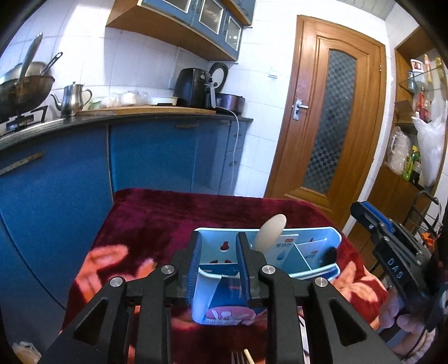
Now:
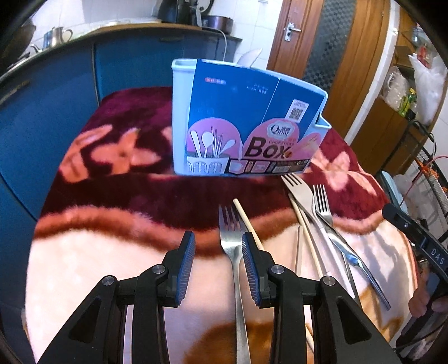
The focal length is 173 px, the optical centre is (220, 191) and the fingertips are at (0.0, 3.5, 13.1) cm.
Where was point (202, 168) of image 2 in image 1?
[218, 322]
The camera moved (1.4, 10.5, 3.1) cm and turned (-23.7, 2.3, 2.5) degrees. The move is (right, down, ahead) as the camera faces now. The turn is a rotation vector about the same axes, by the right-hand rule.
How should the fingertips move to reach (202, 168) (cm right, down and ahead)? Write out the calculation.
Match in image 1: (218, 322)
Lens distortion: too large to triangulate
Depth by eye ≈ 18.3 cm
Right of the camera = (x - centre x) × depth / focal length = (202 - 220) × 18.3 / 173 = -1.9 cm
Down from the camera = (y - centre y) × depth / focal length = (168 - 191) × 18.3 / 173 = -2.4 cm
From the fingertips = (right, down, depth) - fingertips = (-1.9, -2.4, 18.3) - (0.0, 3.5, 13.1) = (-1.9, -5.9, 5.2) cm
Between the fingers? no
